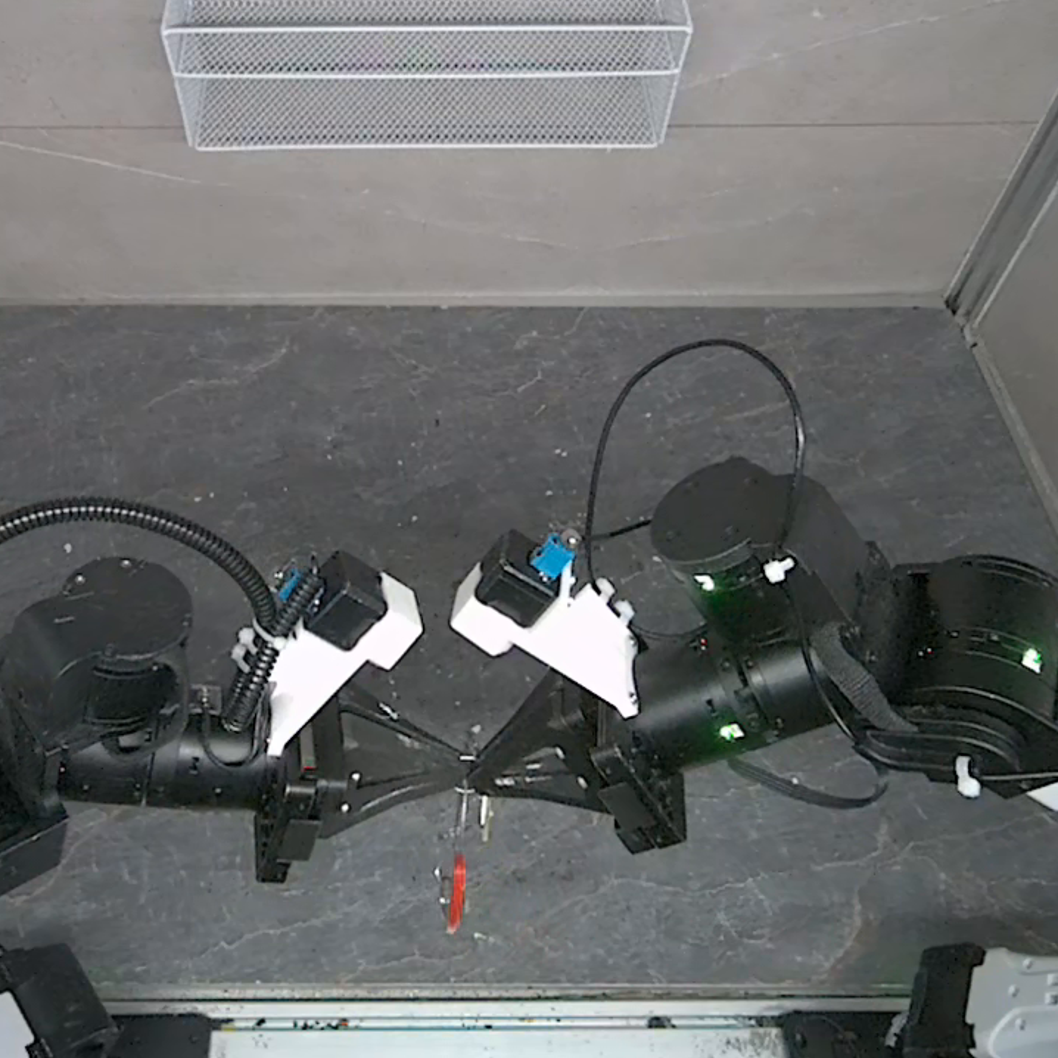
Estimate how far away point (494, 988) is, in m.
0.800
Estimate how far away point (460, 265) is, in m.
1.226
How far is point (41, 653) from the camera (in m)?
0.421
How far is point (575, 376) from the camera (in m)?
1.173
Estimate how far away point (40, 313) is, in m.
1.223
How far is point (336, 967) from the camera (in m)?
0.798
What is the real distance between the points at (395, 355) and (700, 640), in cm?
72.6
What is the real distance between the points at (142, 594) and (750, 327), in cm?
92.2
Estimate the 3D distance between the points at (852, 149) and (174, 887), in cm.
94.1
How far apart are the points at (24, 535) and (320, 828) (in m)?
0.215
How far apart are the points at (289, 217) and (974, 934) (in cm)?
90.2
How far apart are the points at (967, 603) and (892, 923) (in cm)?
53.1
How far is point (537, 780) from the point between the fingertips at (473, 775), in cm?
3.4
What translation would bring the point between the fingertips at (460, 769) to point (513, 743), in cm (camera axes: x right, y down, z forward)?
2.4, -2.2, -2.6
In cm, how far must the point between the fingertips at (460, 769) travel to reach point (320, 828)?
7.6
